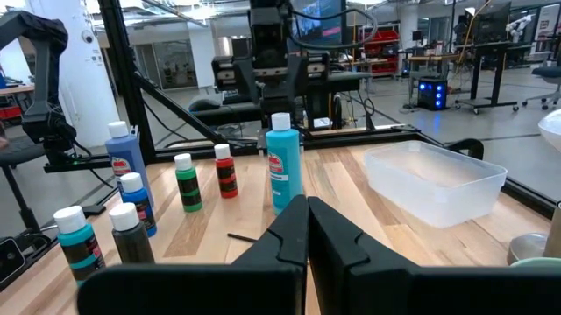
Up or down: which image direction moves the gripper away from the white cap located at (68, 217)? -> up
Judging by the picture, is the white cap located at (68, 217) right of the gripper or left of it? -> left
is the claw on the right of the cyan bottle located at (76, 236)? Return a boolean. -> true
